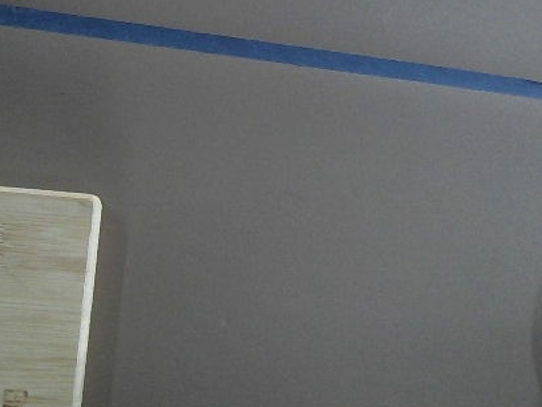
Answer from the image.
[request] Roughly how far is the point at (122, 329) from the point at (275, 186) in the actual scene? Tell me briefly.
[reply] Close to 10.0 centimetres.
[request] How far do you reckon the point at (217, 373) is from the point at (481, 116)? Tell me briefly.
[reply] Roughly 19.2 centimetres in a straight line.
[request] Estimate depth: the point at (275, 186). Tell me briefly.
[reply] Approximately 31.0 centimetres.
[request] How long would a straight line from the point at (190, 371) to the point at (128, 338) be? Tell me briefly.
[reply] Roughly 3.4 centimetres.
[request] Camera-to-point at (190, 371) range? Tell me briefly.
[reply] Somewhere near 29.9 centimetres.
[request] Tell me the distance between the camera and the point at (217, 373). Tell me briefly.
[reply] 30.1 centimetres.
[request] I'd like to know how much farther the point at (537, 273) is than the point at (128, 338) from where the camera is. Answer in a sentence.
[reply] It's 4.7 centimetres farther away.
